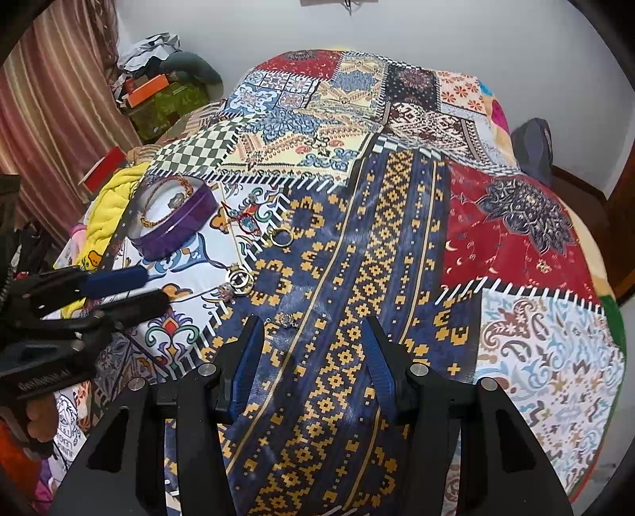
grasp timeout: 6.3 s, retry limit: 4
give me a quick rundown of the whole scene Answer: A patchwork cover in navy, red, white and other patterns fills most of the view, with small jewelry pieces and a purple container on its left half. Black gripper jaws with blue inner pads come in from the bottom, and another gripper is at the left edge. Behind it are a plain pale wall, a striped curtain and a pile of assorted items.
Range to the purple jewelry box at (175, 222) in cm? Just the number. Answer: 20.6
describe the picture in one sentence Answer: Black robot grippers reach over a colorful patchwork cover with some jewelry and a purple container lying on it.
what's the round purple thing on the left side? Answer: It's an open purple container with bangle-like jewelry in it.
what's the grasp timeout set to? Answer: The grasp timeout is 6.3 s.
